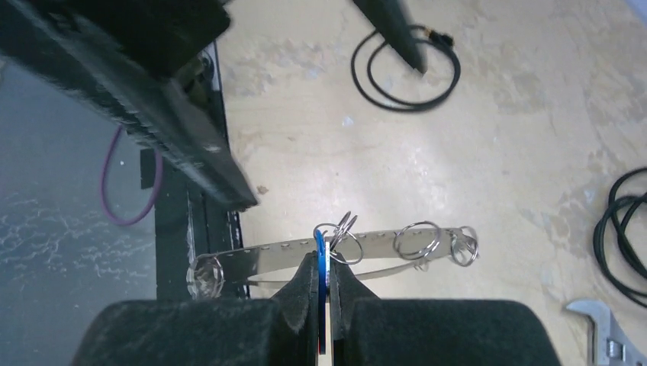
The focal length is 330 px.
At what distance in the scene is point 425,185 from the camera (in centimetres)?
45.4

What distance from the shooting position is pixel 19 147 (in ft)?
1.655

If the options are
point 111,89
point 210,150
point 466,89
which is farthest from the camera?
point 466,89

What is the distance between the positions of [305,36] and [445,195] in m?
0.360

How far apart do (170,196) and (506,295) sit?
0.455m

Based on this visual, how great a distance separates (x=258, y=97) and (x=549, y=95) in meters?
0.450

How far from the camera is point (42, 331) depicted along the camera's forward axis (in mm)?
399

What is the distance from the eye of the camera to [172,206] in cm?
45.5

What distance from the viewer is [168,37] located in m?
0.139

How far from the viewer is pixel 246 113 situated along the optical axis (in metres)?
0.516

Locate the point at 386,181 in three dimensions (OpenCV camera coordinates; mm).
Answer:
(78, -9, 459)

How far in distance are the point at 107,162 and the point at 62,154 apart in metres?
0.078

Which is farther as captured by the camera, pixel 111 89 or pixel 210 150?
pixel 210 150

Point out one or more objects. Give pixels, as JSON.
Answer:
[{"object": "blue key", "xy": [321, 252]}]

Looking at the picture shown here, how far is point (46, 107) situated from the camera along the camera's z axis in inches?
20.99

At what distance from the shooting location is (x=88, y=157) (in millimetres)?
492

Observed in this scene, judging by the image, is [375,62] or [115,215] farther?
[375,62]

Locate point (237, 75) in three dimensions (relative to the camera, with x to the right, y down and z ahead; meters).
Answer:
(-0.152, -0.186, 0.546)
